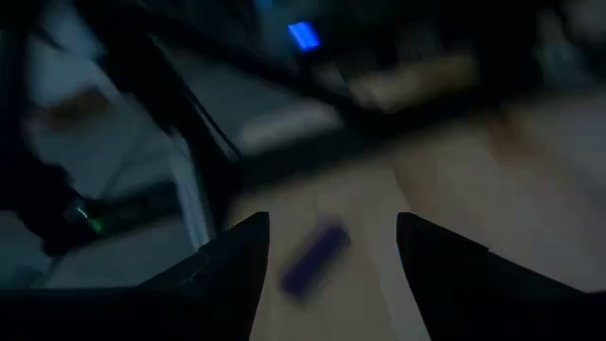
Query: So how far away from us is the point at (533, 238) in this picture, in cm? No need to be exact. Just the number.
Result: 23
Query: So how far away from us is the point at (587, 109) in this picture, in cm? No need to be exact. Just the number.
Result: 30
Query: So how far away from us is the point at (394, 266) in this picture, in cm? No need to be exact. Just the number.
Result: 25
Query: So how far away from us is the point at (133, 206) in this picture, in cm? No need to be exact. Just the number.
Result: 44
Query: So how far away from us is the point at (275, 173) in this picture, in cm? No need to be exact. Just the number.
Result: 39
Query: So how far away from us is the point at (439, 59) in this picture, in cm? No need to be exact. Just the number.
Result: 47
